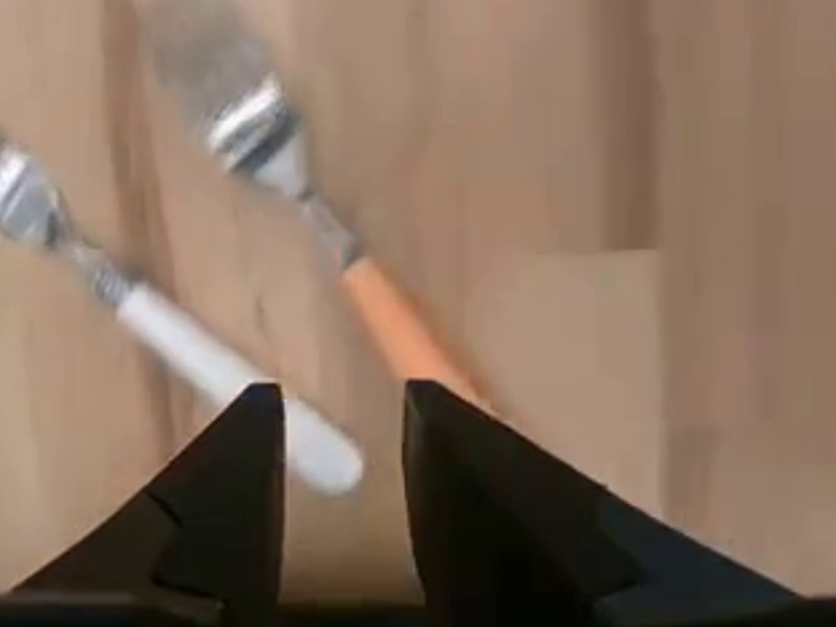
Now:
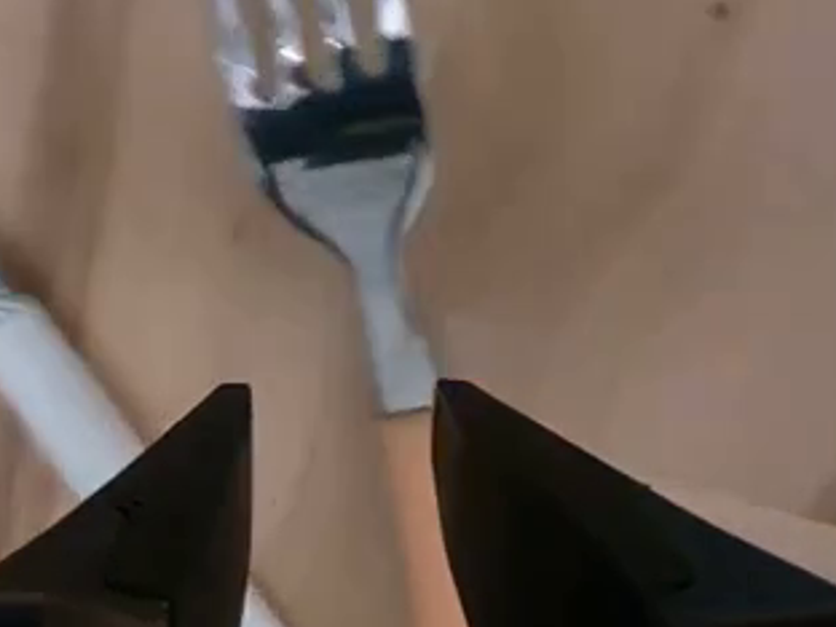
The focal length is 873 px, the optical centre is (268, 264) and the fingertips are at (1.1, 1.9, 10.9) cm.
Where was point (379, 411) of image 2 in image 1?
[339, 267]
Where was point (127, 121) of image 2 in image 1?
[164, 176]
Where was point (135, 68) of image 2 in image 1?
[160, 151]
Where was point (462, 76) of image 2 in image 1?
[313, 92]
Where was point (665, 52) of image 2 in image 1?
[401, 45]
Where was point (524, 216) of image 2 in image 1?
[372, 145]
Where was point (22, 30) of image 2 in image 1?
[99, 152]
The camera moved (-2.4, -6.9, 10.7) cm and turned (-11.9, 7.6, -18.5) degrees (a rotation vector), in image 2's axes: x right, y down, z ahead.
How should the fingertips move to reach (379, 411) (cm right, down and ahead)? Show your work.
Same point in image 1: (339, 267)
Lens distortion: small
With the camera's turn undone = (339, 267) rotated by (11.9, -7.6, 18.5) degrees = (250, 91)
Parallax in y = 91 - 411 = -320 px
Pixels from centre = 91 - 264 = -173 px
Depth = (focal length · move down - pixels from centre · move ahead) / parallax = (873 · (-6.9) - (-173) · 10.7) / (-320) = (-6023.7 - (-1851.1)) / (-320) = -4172.6 / (-320) = 13.0 cm
Right of the camera = (x - centre x) · depth / focal length = (379 - 268) · 13.0 / 873 = 1.7 cm
Down from the camera = (y - centre y) · depth / focal length = (411 - 264) · 13.0 / 873 = 2.2 cm
From the fingertips = (right, down, depth) - fingertips = (1.7, 2.2, 13.0) - (1.1, 1.9, 10.9) = (0.6, 0.3, 2.1) cm
Would closing now pinch that exact spot? no
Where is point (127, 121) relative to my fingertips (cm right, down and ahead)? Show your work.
Same point in image 1: (164, 176)
Lens distortion: small
With the camera's turn undone = (164, 176) rotated by (11.9, -7.6, 18.5) degrees = (104, -66)
Parallax in y = -66 - 121 = -187 px
Pixels from centre = -66 - 264 = -330 px
Depth = (focal length · move down - pixels from centre · move ahead) / parallax = (873 · (-6.9) - (-330) · 10.7) / (-187) = (-6023.7 - (-3531)) / (-187) = -2492.7 / (-187) = 13.3 cm
Right of the camera = (x - centre x) · depth / focal length = (127 - 268) · 13.3 / 873 = -2.1 cm
Down from the camera = (y - centre y) · depth / focal length = (121 - 264) · 13.3 / 873 = -2.2 cm
From the fingertips = (right, down, depth) - fingertips = (-2.1, -2.2, 13.3) - (1.1, 1.9, 10.9) = (-3.2, -4.1, 2.4) cm
Would closing now pinch that exact spot? no
